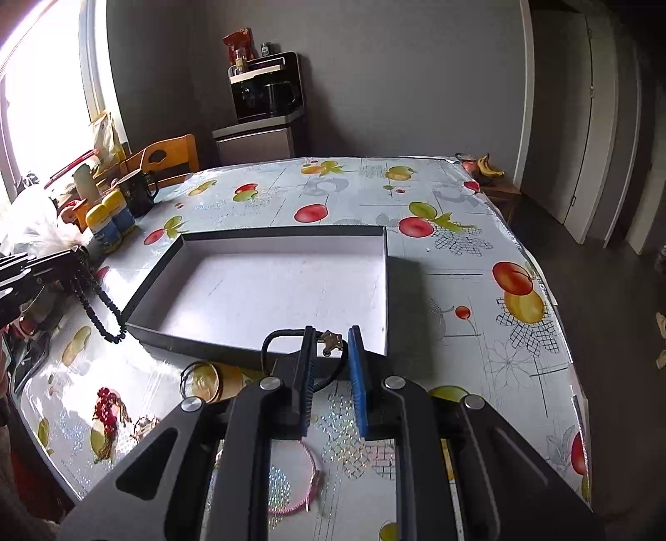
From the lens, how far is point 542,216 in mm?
1614

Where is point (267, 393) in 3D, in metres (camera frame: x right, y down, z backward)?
(-0.019, 0.036, -0.069)

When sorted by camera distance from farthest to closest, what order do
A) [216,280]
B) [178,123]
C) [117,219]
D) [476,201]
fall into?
[178,123] → [117,219] → [476,201] → [216,280]

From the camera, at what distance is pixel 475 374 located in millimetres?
186

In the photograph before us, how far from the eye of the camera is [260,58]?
0.969 metres

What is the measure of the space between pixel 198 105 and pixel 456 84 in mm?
1515

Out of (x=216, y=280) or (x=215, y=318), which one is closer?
(x=215, y=318)

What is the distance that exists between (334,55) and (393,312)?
4.544 ft

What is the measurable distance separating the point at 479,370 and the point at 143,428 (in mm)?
323

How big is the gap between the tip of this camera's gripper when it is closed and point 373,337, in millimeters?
109

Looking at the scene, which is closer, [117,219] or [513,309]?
[513,309]

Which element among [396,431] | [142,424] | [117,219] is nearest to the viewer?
[396,431]

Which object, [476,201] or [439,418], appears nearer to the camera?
[439,418]

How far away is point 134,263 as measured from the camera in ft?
1.237

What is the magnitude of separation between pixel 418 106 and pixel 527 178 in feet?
3.883

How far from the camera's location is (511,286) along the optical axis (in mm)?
250

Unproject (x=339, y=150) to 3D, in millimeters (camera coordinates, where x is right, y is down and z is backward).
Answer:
(53, -713, -1361)

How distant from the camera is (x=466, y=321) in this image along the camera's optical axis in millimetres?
228

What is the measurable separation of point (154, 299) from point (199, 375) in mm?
142

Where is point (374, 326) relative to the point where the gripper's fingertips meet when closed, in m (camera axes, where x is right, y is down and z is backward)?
(0.041, 0.013, -0.108)

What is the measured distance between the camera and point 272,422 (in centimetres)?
6.4

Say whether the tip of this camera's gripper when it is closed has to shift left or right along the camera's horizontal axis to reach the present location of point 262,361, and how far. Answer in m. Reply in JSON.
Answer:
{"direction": "left", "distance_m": 0.053}

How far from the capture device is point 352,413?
0.180 meters

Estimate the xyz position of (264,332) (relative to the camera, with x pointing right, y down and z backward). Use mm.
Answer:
(-65, 59, -244)

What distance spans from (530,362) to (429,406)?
208 millimetres

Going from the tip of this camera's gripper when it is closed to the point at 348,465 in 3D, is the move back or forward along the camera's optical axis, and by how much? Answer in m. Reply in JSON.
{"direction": "forward", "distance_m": 0.019}

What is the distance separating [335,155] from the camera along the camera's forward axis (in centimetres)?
138.6
